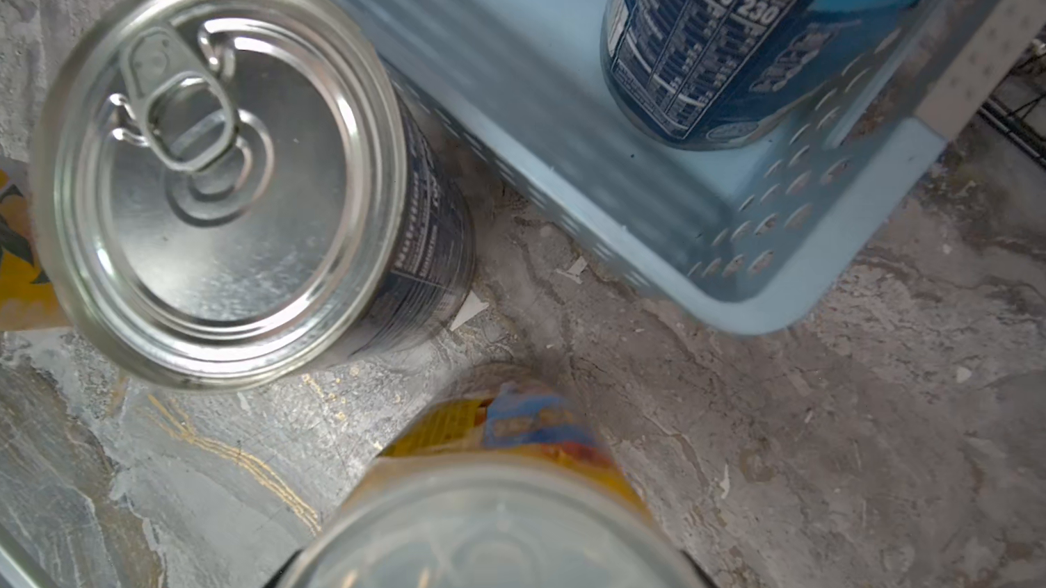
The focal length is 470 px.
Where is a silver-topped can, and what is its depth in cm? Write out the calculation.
Pixel: (252, 219)
Opposite edges: (58, 297), (395, 95)
Span in the image = sqrt((395 - 58)**2 + (297 - 95)**2) = 393 px
True span ~ 8.6 cm
Distance from the camera = focal length * true span / span in the image = 470 * 8.6 / 393 = 10.3 cm
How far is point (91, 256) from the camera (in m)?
0.104
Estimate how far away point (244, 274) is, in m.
0.103
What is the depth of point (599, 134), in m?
0.199
